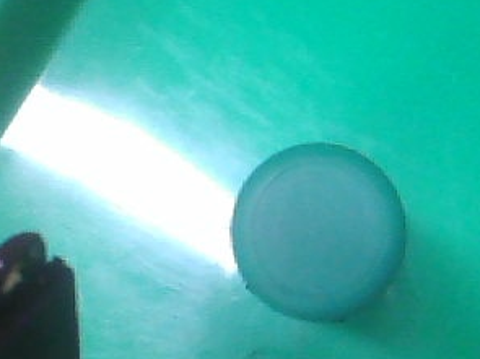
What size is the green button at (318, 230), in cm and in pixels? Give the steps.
Actual span ≈ 3.7 cm
Edge pixels: (318, 143), (318, 319)
Apparent span = 319 − 143 = 176 px
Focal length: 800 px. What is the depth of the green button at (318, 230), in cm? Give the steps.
Distance = focal length × actual span ÷ apparent span = 800 × 3.7 ÷ 176 = 16.8 cm
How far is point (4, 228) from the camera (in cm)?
24.5
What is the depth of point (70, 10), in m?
0.26
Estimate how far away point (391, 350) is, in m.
0.24
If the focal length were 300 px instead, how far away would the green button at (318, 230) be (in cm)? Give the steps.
Distance = focal length × actual span ÷ apparent span = 300 × 3.7 ÷ 176 = 6.3 cm
